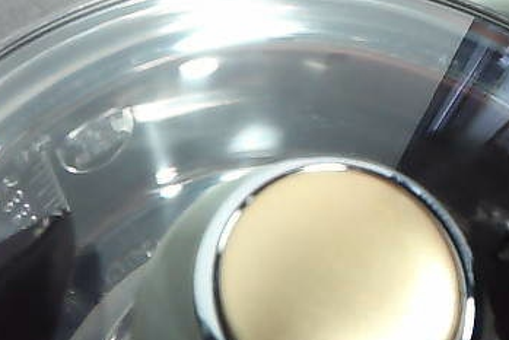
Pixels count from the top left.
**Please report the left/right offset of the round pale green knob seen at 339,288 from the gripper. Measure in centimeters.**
1.1 cm right

